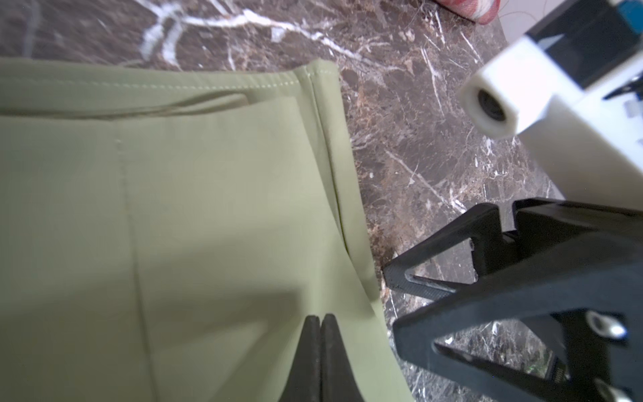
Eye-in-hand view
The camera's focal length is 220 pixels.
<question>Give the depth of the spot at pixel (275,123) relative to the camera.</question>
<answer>~119 mm.</answer>
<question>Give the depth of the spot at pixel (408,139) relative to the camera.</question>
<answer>~197 mm.</answer>
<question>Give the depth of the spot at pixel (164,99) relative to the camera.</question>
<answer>~96 mm.</answer>
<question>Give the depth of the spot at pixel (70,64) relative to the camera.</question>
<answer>~85 mm.</answer>
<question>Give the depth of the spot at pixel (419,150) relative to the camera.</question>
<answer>~203 mm.</answer>
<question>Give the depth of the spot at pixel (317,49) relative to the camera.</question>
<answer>~157 mm.</answer>
